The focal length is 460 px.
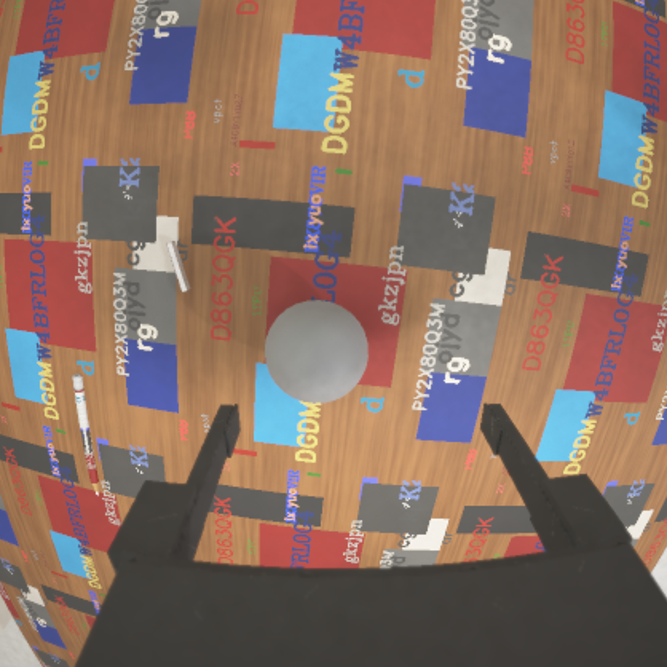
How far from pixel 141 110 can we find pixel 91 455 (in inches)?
9.80

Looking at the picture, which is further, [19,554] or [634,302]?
[19,554]

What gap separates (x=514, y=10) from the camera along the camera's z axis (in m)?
0.210

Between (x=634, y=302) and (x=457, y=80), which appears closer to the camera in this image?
(x=457, y=80)

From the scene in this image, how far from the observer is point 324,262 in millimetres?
263

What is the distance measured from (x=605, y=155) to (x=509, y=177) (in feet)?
0.230

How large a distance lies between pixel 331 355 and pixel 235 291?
0.083 m

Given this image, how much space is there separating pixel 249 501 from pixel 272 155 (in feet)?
0.786

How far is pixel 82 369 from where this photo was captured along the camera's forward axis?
0.955 feet

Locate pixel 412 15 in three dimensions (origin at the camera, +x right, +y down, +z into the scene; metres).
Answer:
(0.046, -0.183, 0.215)

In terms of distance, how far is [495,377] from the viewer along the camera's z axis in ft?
0.926

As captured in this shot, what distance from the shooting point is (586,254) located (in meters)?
0.255

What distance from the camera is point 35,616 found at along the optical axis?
40.3 centimetres

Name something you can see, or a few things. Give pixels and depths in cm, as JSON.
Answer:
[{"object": "pen", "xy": [85, 430], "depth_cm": 29.9}, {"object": "ball", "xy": [316, 351], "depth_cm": 22.2}]

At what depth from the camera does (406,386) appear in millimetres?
286

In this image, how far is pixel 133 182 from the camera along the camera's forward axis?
251 mm

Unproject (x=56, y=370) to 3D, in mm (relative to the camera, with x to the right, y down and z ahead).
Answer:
(-203, 29, 293)
